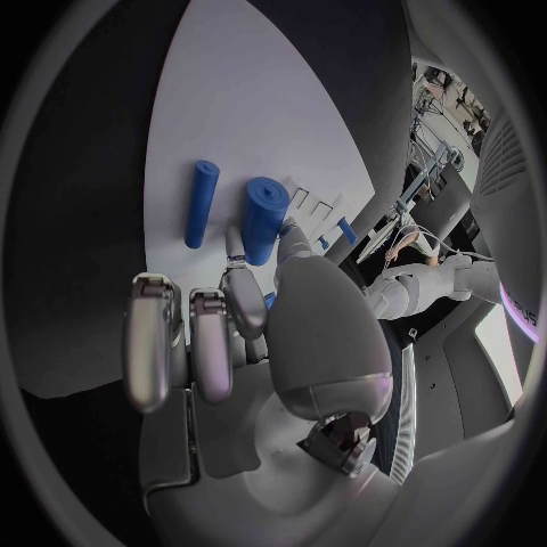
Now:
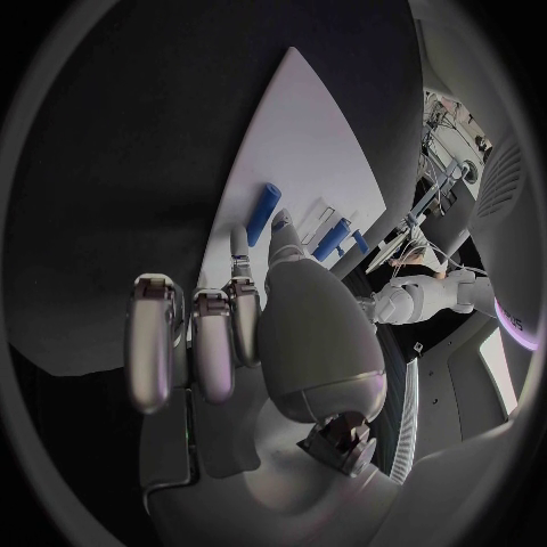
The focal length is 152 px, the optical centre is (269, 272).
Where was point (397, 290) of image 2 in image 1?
[390, 282]
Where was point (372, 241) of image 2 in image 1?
[360, 230]
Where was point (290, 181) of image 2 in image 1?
[239, 157]
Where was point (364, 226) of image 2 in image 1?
[350, 213]
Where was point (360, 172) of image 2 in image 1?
[341, 145]
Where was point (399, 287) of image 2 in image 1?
[392, 279]
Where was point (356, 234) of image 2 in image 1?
[341, 222]
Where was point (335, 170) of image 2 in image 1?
[305, 140]
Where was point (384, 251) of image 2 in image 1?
[374, 240]
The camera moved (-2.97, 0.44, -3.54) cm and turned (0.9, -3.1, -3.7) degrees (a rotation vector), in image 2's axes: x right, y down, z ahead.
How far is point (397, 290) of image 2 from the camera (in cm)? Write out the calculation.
In image 1: (390, 282)
Lens distortion: too large to triangulate
Depth by eye ≈ 34.6 cm
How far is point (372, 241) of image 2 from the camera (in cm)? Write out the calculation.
In image 1: (360, 230)
Lens distortion: too large to triangulate
Depth by eye ≈ 49.3 cm
